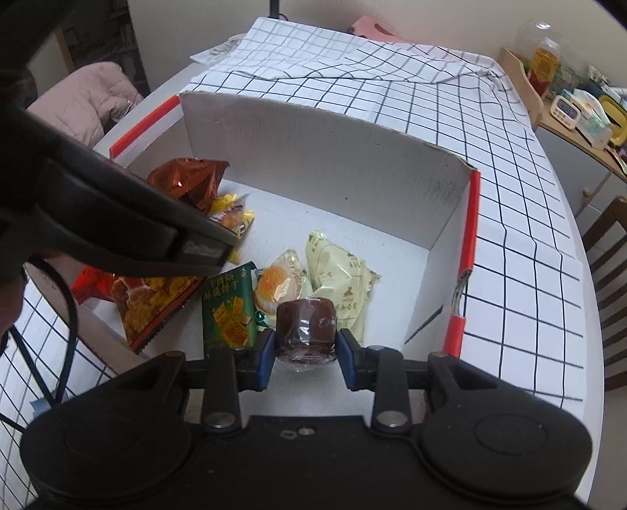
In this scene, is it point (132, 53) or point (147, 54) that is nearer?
point (147, 54)

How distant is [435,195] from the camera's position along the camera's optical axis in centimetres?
21.6

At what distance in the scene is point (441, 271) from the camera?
0.636ft

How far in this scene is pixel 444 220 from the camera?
23.0 cm

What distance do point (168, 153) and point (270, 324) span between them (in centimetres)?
19.7

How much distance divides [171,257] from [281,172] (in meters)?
0.219

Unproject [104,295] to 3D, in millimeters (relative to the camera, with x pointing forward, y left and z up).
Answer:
(182, 154, -21)

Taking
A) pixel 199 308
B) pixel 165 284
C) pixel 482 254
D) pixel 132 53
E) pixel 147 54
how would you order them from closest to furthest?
1. pixel 165 284
2. pixel 199 308
3. pixel 482 254
4. pixel 147 54
5. pixel 132 53

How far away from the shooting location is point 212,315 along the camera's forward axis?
212 millimetres

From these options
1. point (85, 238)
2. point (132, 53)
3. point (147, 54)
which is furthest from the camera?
point (132, 53)

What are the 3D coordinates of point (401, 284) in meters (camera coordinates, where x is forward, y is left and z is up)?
(0.249, -0.082, -0.015)

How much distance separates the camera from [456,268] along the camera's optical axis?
0.499 feet

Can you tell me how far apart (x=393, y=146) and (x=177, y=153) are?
212mm

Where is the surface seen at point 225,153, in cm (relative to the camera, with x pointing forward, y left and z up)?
(27.6, 8.5, 11.7)

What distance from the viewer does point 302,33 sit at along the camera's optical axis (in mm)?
532

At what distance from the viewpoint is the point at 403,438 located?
5.1 centimetres

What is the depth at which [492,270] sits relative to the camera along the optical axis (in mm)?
259

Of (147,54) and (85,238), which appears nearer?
(85,238)

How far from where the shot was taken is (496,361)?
0.695 ft

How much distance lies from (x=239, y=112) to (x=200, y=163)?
68mm

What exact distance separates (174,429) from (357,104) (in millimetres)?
470
